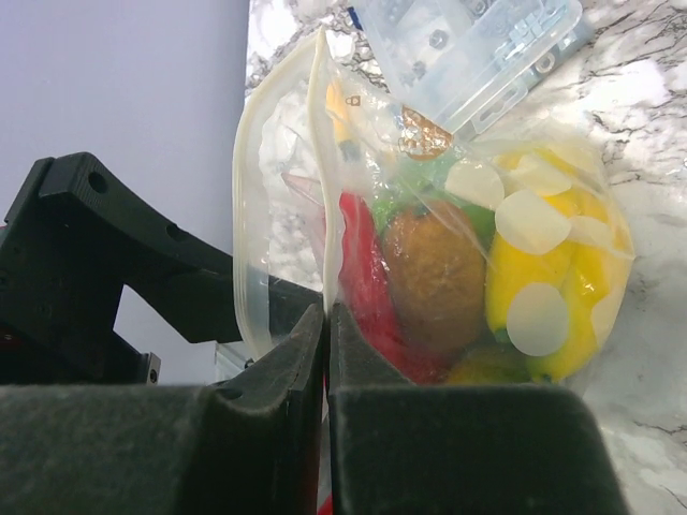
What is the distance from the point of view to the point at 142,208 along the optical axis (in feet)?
0.492

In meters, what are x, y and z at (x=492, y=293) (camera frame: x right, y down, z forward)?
(0.056, 0.013, 0.163)

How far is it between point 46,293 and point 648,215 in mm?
294

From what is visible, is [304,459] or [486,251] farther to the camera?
[486,251]

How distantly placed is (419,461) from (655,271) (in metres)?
0.273

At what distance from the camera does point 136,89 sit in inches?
23.98

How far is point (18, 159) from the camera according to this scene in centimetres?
54.0

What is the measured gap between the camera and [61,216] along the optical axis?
133 millimetres

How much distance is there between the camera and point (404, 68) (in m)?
0.384

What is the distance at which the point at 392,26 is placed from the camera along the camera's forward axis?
1.268ft

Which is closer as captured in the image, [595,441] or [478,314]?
[595,441]

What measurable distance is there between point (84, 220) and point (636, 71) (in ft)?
0.974

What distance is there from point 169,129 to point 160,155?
0.138 feet

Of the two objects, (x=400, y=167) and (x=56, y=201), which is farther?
(x=400, y=167)

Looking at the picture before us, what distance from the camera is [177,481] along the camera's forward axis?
3.1cm

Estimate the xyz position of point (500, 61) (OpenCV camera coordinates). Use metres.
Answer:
(0.113, -0.145, 0.306)

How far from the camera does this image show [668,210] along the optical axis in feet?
0.774
